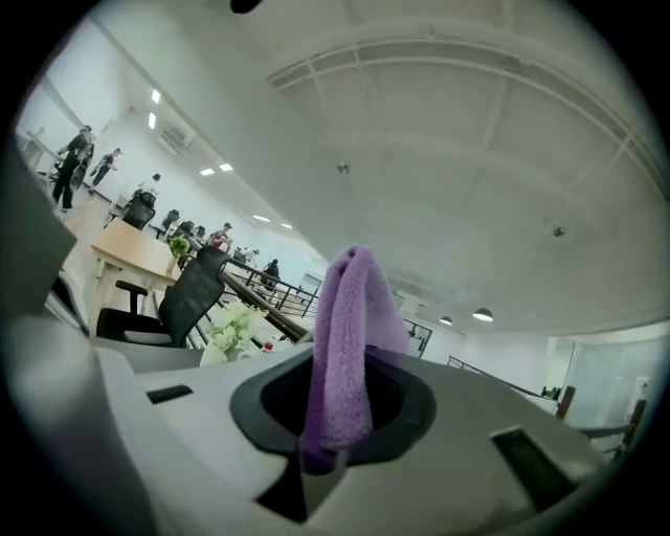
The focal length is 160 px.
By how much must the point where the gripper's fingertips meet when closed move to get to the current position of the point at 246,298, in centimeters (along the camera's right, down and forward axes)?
(-58.1, 17.3, 82.1)

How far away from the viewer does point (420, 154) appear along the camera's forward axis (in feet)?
5.941

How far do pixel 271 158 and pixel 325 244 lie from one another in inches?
104.45

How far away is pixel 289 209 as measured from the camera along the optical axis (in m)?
3.024

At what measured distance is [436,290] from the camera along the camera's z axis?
4.867 metres

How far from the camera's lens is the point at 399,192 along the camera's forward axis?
8.372 ft

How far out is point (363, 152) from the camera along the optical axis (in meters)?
2.115

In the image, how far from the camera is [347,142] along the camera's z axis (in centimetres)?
204.7

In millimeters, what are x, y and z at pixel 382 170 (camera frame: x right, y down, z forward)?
(746, -1540, 2296)

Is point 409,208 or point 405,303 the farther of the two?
point 405,303

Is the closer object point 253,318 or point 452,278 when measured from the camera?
point 253,318

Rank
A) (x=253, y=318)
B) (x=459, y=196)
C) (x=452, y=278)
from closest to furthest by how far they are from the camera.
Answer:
(x=253, y=318)
(x=459, y=196)
(x=452, y=278)

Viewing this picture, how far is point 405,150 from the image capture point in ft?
6.069

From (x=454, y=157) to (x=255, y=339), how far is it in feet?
9.665

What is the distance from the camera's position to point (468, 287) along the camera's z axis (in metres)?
3.758

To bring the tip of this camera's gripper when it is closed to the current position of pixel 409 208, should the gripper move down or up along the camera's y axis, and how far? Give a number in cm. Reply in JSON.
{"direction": "up", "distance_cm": 112.0}

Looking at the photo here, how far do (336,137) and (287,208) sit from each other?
5.219 feet

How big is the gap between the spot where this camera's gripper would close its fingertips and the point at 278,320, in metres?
0.822

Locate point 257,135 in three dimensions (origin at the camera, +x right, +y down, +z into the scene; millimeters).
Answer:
(-1078, -1735, 1630)

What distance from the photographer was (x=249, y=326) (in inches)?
16.40

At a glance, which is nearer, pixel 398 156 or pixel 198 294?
pixel 198 294

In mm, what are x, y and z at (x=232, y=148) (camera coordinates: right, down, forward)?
(-1404, -1568, 1602)

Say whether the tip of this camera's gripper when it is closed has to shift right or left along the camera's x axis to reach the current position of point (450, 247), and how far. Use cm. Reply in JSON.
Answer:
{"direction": "right", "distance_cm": 255.0}

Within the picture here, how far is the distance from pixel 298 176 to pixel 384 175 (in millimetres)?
1463

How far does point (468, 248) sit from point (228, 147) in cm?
459.8

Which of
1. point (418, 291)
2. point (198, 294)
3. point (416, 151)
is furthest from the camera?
point (418, 291)

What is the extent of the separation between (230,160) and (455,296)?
6602 millimetres
